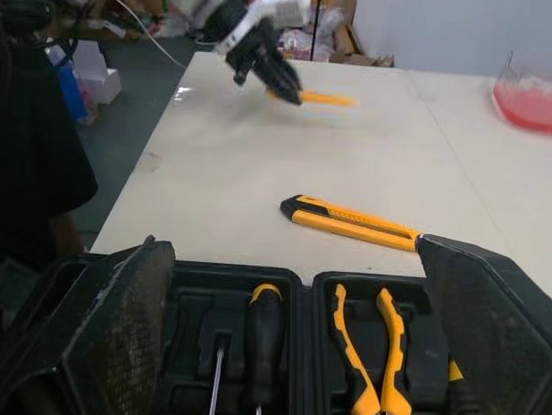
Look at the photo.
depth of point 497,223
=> 366 mm
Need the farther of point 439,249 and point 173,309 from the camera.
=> Point 173,309
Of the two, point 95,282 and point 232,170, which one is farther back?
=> Point 232,170
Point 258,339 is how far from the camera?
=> 228 mm
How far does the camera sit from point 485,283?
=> 69 mm
